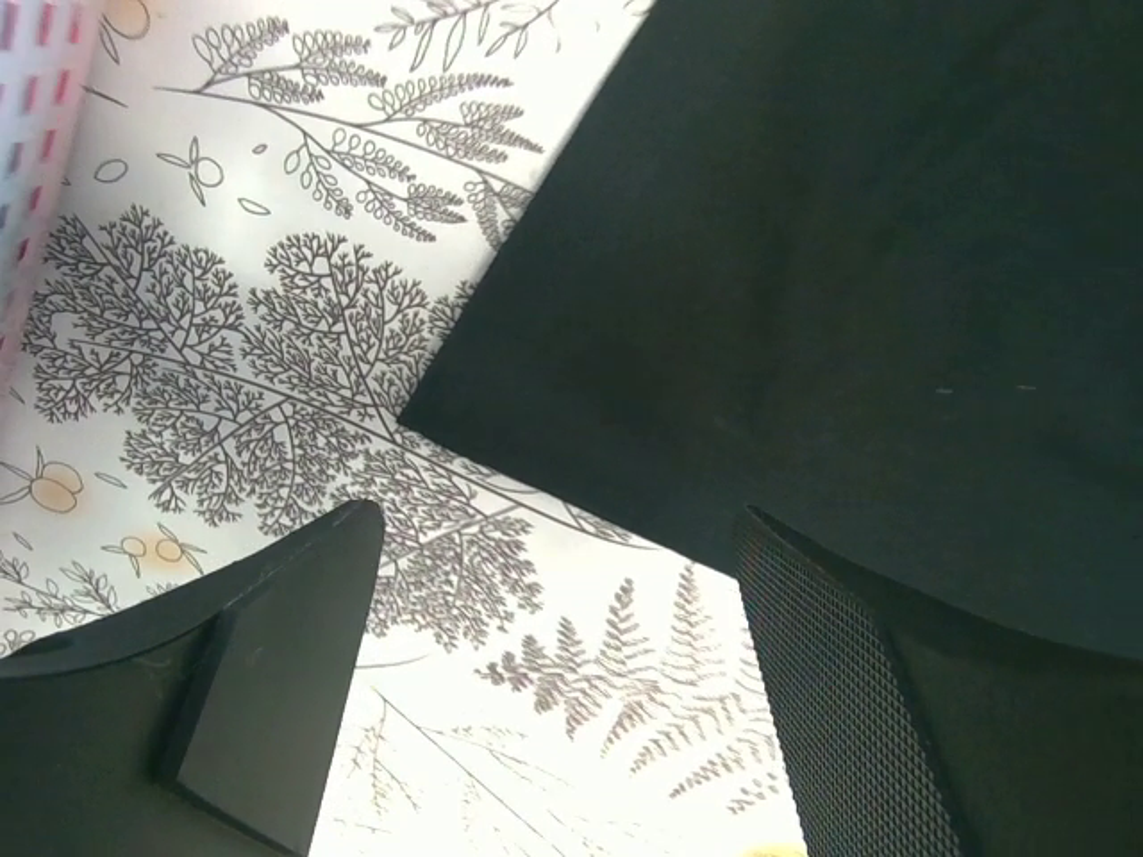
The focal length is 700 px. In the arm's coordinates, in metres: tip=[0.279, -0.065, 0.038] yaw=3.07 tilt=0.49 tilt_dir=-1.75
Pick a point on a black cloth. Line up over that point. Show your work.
Black cloth: pixel (818, 281)
Spot straight below the gripper: (546, 465)
Gap right in the picture ≈ 0.061 m
Gap up in the picture ≈ 0.046 m
Picture right, in the arm's axes = (cos(yaw), sin(yaw)) = (cos(3.07), sin(3.07)) = (-0.997, 0.072)
Picture up, in the arm's axes = (-sin(yaw), cos(yaw)) = (-0.072, -0.997)
Move = gap right × picture right + gap up × picture up = 0.061 × (-0.997, 0.072) + 0.046 × (-0.072, -0.997) = (-0.064, -0.041) m
Target = tip + move = (0.279, -0.065) + (-0.064, -0.041) = (0.215, -0.106) m
Distance to move = √((-0.064)² + (-0.041)²) = 0.076 m
Already lined up (within 0.02 m)? 0.076 ≥ 0.02, so no
